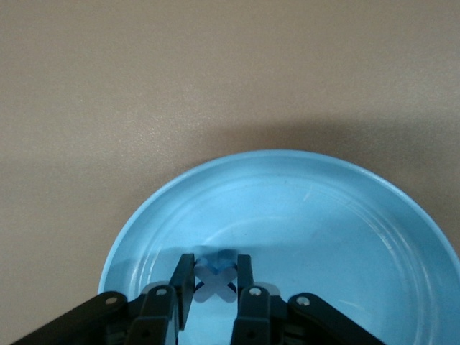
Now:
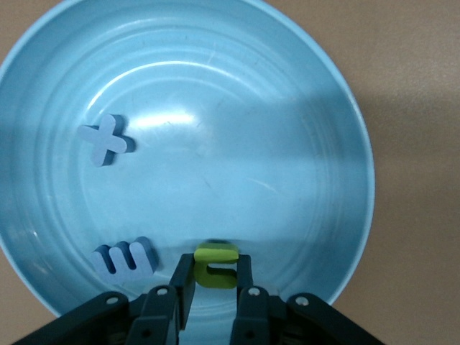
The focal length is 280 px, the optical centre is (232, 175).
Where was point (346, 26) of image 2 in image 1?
[423, 168]
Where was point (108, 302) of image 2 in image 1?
on the gripper
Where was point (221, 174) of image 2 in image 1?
hidden
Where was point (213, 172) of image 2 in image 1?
hidden
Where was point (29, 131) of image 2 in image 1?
[137, 263]
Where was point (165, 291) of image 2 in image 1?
on the gripper
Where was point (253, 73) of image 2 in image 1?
[345, 211]
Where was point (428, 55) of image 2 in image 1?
out of view
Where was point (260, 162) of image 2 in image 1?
[350, 284]
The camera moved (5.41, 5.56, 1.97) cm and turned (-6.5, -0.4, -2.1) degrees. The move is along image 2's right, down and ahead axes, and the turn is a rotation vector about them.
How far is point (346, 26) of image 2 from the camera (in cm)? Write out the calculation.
Same point in image 1: (423, 168)
Lens distortion: small
Without the rotation = (423, 168) rotated by (6.5, 0.4, 2.1) degrees = (428, 143)
Shift in y = 143 - 26 = 117 px
Pixels from centre = 143 - 175 = -32 px
Depth = (focal length * move down - pixels from centre * move ahead) / shift = (280 * 5.56 - (-32) * 1.97) / 117 = (1556.8 - (-63.04)) / 117 = 1619.84 / 117 = 13.8 cm
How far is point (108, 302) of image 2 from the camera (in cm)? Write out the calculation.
Same point in image 1: it moves with the camera, so can't triangulate
Estimated depth ~ 10.8 cm
